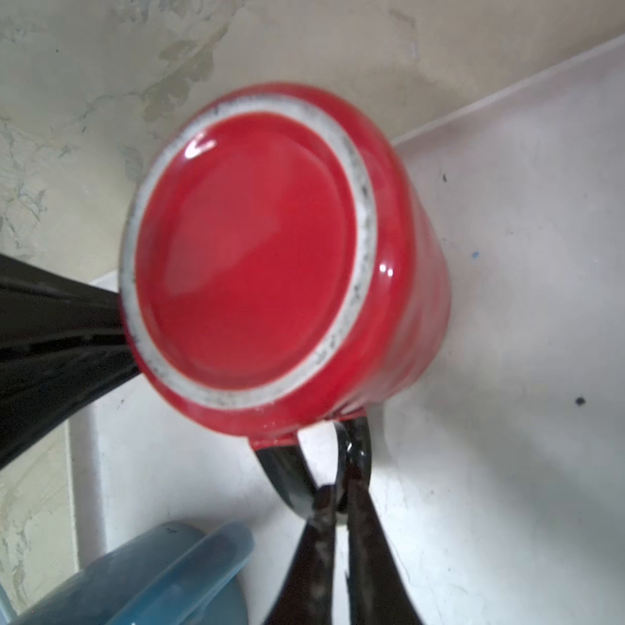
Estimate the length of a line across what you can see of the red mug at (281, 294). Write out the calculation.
Real size ≈ 7.1 cm
Endpoints: (181, 412), (398, 159)
Apparent size = √((398 − 181)² + (412 − 159)²) = 333 px
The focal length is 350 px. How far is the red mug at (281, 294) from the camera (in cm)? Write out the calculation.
Distance = focal length × real size ÷ apparent size = 350 × 7.1 ÷ 333 = 7.5 cm
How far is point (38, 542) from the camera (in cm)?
21.5
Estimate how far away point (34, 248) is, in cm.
24.8
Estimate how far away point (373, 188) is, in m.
0.070
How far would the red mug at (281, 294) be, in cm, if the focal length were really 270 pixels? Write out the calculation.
Distance = focal length × real size ÷ apparent size = 270 × 7.1 ÷ 333 = 5.8 cm
